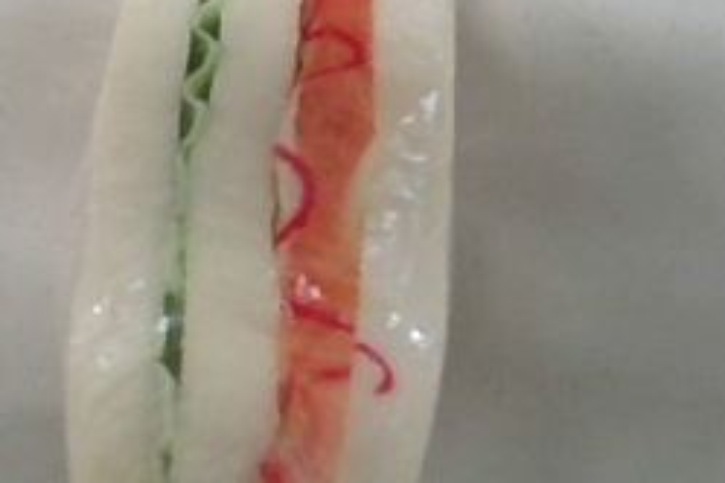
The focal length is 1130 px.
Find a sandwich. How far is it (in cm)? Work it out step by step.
Location: (272, 292)
Endpoints: (68, 367), (437, 386)
Apparent span = sqrt((437 - 68)^2 + (386 - 367)^2) = 369 px
Real span: about 4.4 cm
Distance from the camera = focal length * real span / apparent span = 1130 * 4.4 / 369 = 13.5 cm
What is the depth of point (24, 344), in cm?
21.7
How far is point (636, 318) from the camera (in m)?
0.21
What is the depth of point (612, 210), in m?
0.20
